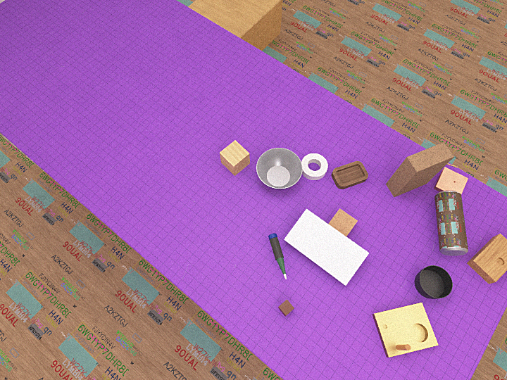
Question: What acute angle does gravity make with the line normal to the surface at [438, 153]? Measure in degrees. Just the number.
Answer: 0

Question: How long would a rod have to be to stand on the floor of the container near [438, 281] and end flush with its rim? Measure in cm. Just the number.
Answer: 3.0

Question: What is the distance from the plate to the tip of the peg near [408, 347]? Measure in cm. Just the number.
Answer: 4.9

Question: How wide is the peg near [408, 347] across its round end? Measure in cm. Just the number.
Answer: 1.0

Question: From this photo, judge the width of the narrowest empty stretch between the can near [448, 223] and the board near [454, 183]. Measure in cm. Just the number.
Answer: 0.6

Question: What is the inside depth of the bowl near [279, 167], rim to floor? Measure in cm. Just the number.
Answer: 4.3

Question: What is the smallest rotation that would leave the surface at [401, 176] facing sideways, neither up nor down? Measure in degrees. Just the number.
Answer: 0

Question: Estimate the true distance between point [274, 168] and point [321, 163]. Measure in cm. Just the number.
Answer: 11.2

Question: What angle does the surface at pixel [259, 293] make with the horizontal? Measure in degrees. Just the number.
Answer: 0

